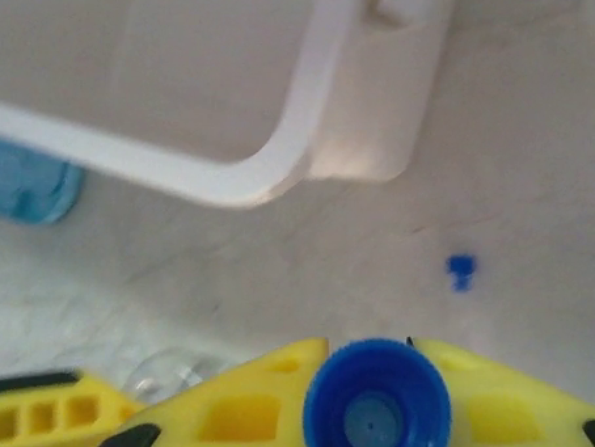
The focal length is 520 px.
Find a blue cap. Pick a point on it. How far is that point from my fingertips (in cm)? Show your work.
Where the fingertips would meet: at (369, 367), depth ≈ 9.3 cm
Blue cap: at (376, 408), depth ≈ 6.7 cm
Ahead = object depth − fingertip depth = 6.7 − 9.3 = -2.6 cm
Right of the fingertips ≈ 0.1 cm
Down from the fingertips ≈ -0.4 cm
Distance = √(ahead² + right² + down²) = √((-2.6)² + 0.1² + (-0.4)²) = 2.6 cm
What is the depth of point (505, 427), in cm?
7.1
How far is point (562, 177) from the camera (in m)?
0.287
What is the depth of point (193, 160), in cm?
17.1
